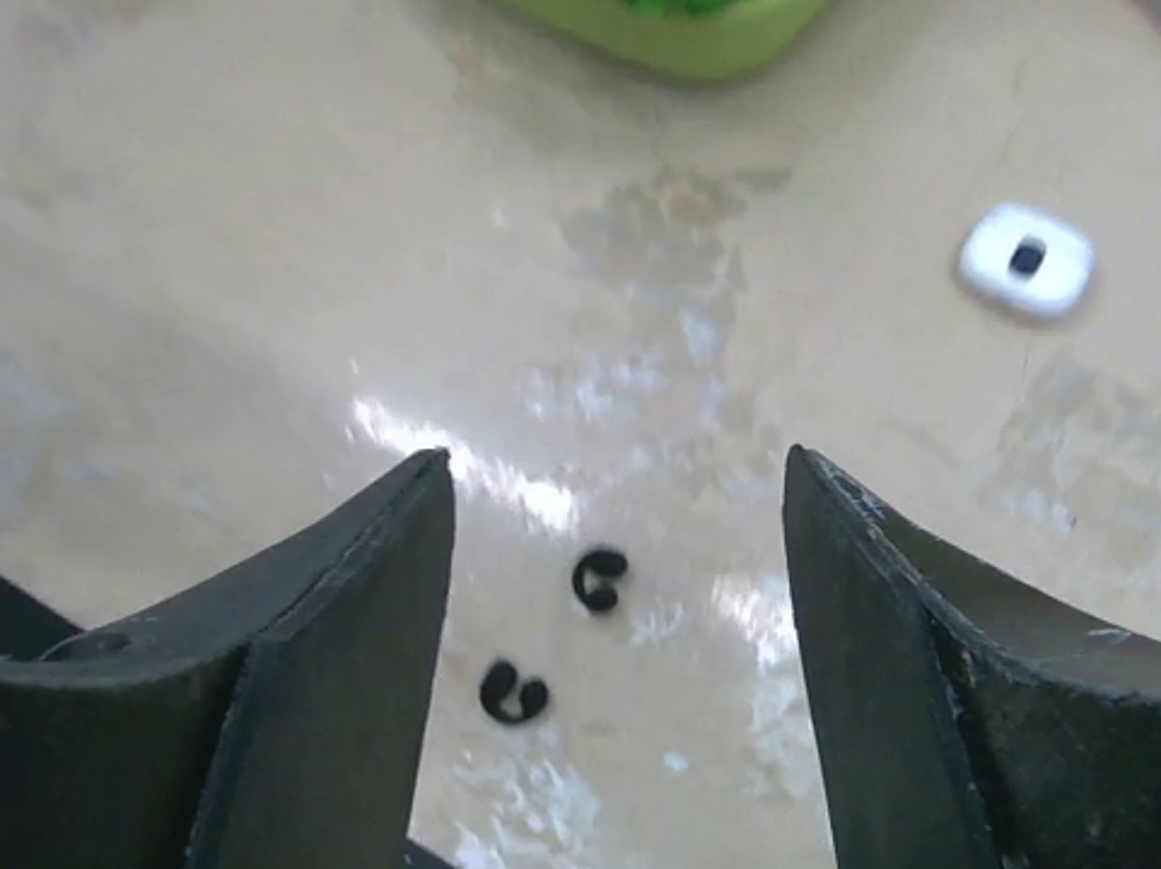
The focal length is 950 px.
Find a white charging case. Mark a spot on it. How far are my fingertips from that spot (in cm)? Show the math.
Where the fingertips would meet: at (615, 471), depth ≈ 14.9 cm
White charging case: at (1027, 259), depth ≈ 41.1 cm
Forward = object depth − fingertip depth = 41.1 − 14.9 = 26.2 cm
Right of the fingertips ≈ 17.6 cm
Down from the fingertips ≈ -6.0 cm
Straight-line distance = √(forward² + right² + down²) = √(26.2² + 17.6² + (-6.0)²) = 32.1 cm
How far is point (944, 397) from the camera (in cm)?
41.4
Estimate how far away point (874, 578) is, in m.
0.094
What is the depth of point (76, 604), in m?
0.410
